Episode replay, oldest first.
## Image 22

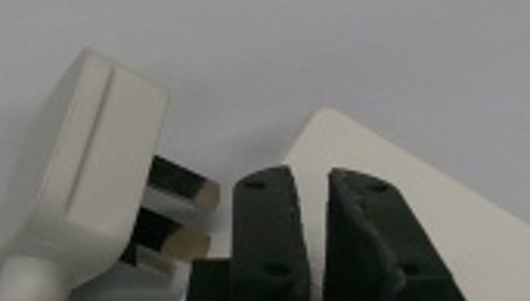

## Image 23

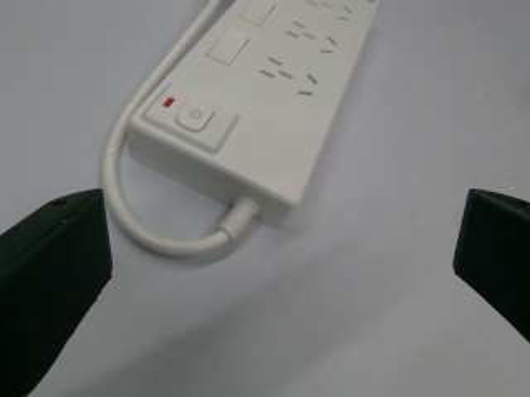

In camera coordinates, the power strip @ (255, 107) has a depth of 18.4 cm.
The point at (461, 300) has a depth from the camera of 18.7 cm.
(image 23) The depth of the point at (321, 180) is 20.2 cm.
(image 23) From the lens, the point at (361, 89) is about 24.9 cm away.
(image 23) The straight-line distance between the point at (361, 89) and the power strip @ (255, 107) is 10.0 cm.
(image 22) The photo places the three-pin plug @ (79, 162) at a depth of 10.7 cm.
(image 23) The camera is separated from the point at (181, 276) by 15.5 cm.
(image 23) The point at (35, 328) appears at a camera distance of 6.3 cm.
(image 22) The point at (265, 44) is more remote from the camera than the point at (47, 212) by 6.3 cm.
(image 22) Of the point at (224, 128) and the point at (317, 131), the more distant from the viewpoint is the point at (224, 128).
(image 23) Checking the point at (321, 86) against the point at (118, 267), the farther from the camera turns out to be the point at (321, 86).
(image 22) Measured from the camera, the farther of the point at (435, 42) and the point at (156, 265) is the point at (435, 42).
